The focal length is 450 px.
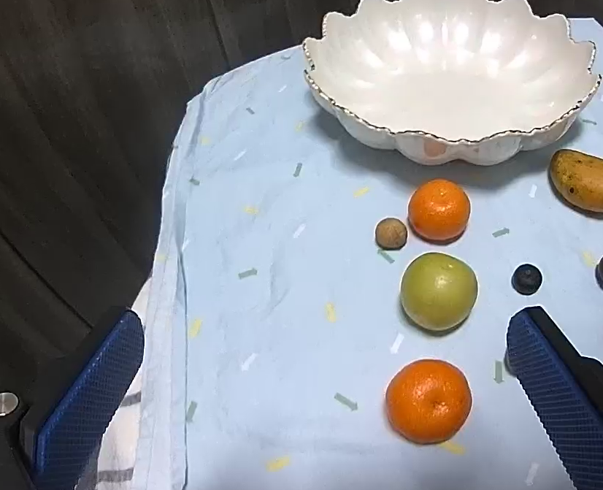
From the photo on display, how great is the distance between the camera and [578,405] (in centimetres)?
7.1

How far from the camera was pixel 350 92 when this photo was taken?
1.387 feet

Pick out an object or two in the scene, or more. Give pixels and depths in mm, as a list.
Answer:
- white scalloped bowl (451, 80): 425 mm
- yellow mango (591, 181): 282 mm
- small orange (438, 208): 300 mm
- dark blueberry (525, 278): 272 mm
- little brown nut-like fruit (390, 232): 312 mm
- green apple (438, 291): 250 mm

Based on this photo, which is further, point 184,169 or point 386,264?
point 184,169

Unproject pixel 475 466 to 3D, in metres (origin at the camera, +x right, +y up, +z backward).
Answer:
(0.094, -0.127, -0.216)

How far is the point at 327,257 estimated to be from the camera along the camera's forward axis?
0.33 meters

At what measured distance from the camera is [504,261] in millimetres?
295

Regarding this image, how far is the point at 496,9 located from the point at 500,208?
26.2 centimetres

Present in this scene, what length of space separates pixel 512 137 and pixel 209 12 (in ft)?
1.35

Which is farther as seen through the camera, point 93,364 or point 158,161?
point 158,161

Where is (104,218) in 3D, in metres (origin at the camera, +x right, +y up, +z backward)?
(-0.282, 0.031, -0.599)

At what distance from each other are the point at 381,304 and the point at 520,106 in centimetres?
24.7

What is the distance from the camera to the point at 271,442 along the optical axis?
0.25 m

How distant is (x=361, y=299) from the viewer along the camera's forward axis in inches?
11.85

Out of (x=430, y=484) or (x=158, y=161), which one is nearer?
(x=430, y=484)

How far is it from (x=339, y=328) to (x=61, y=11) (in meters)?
0.44

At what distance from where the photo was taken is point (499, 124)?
373 mm

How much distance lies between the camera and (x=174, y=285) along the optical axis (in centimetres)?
33.0
